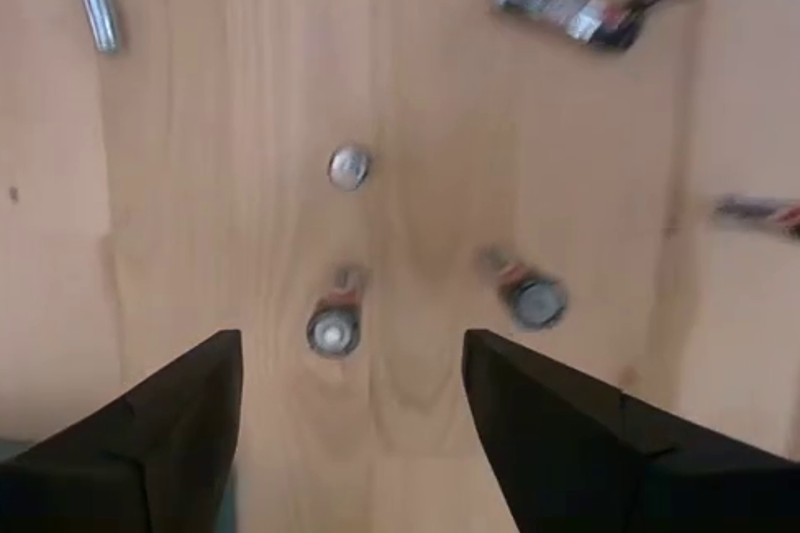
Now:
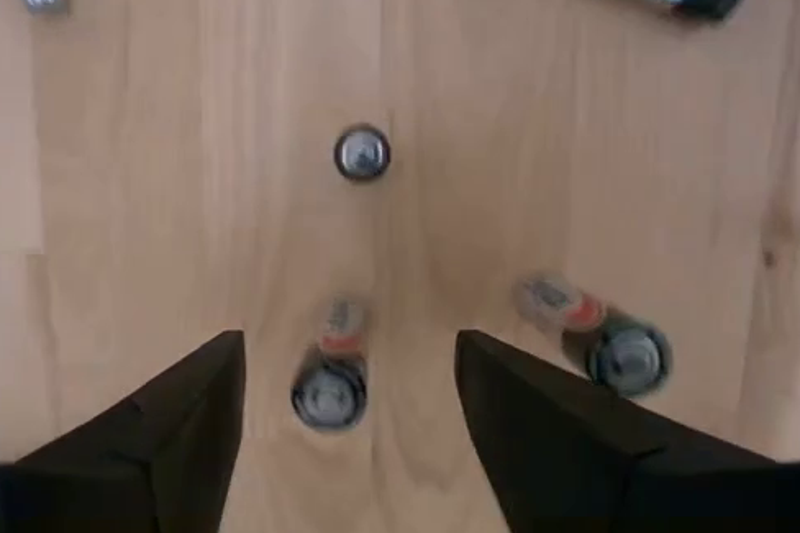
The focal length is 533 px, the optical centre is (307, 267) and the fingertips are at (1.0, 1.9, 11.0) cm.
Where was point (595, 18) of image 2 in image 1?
[533, 49]
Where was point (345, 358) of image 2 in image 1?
[344, 305]
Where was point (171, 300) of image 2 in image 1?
[210, 273]
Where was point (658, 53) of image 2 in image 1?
[580, 75]
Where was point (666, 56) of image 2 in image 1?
[586, 78]
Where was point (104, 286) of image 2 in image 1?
[158, 263]
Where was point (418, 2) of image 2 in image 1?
[398, 41]
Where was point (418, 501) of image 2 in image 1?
[406, 420]
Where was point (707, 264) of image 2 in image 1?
[623, 236]
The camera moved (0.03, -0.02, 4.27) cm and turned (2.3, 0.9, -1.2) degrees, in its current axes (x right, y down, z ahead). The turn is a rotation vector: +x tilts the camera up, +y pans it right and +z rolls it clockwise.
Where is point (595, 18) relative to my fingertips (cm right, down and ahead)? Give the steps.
Match in image 1: (533, 49)
Lens distortion: small
Without the rotation = (533, 49) rotated by (-2.3, -0.9, 1.2) degrees = (524, 79)
Shift in x = 524 - 595 = -71 px
Pixels from centre = 524 - 307 = 217 px
Depth = (focal length * move right - pixels from centre * move ahead) / shift = (533 * 0.03 - 217 * 4.27) / (-71) = (15.99 - 926.59) / (-71) = -910.6 / (-71) = 12.8 cm
Right of the camera = (x - centre x) * depth / focal length = (595 - 307) * 12.8 / 533 = 6.9 cm
Down from the camera = (y - centre y) * depth / focal length = (18 - 267) * 12.8 / 533 = -6.0 cm
From the fingertips = (right, down, depth) - fingertips = (6.9, -6.0, 12.8) - (1.0, 1.9, 11.0) = (5.9, -7.9, 1.8) cm
Between the fingers? no
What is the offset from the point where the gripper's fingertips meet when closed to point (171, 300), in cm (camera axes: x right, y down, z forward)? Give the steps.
Match in image 1: (210, 273)
Lens distortion: small
Without the rotation = (210, 273) rotated by (-2.3, -0.9, 1.2) degrees = (201, 292)
Shift in x = 201 - 171 = 30 px
Pixels from centre = 201 - 307 = -106 px
Depth = (focal length * move right - pixels from centre * move ahead) / shift = (533 * 0.03 - (-106) * 4.27) / 30 = (15.99 - (-452.62)) / 30 = 468.61 / 30 = 15.6 cm
Right of the camera = (x - centre x) * depth / focal length = (171 - 307) * 15.6 / 533 = -4.0 cm
Down from the camera = (y - centre y) * depth / focal length = (300 - 267) * 15.6 / 533 = 1.0 cm
From the fingertips = (right, down, depth) - fingertips = (-4.0, 1.0, 15.6) - (1.0, 1.9, 11.0) = (-5.0, -0.9, 4.6) cm
Between the fingers? no
